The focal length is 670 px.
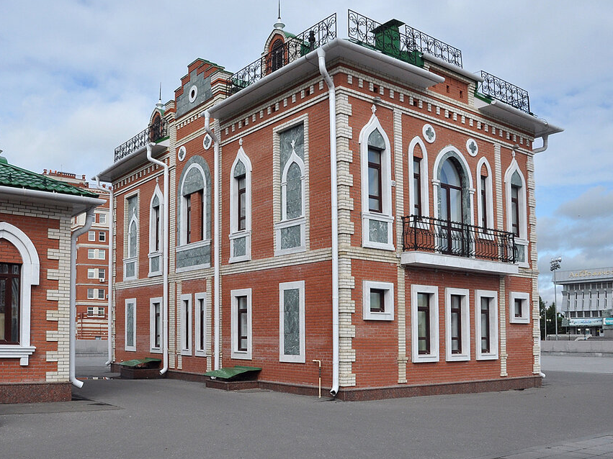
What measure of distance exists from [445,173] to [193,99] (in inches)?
354

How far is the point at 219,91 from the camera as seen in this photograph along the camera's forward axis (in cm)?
2141

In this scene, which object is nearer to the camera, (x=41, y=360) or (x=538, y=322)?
(x=41, y=360)

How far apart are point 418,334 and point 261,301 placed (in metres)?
4.44

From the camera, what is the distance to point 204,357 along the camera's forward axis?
2124 centimetres

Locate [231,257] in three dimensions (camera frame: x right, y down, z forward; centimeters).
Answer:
(-230, 87, 2035)

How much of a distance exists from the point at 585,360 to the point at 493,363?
2449 cm

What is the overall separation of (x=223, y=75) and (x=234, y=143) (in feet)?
8.34

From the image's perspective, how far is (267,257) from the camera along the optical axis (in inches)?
742

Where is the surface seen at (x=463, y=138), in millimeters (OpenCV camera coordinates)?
(4737, -2752, 20601)

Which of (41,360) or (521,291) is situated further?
(521,291)

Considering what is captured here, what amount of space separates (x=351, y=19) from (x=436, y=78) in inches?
116

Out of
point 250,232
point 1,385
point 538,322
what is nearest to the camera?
point 1,385

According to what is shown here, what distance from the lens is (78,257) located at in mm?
67004

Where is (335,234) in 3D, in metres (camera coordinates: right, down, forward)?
(0.70, 0.13, 16.35)

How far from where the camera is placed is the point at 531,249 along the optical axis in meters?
22.9

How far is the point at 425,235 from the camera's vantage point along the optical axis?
18.2m

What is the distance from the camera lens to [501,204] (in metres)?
21.8

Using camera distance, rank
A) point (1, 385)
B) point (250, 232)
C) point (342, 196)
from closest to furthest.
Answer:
point (1, 385), point (342, 196), point (250, 232)

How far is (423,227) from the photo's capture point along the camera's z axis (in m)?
18.3

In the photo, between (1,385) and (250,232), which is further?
(250,232)

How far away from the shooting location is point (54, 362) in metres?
14.4

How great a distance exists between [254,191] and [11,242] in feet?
24.5
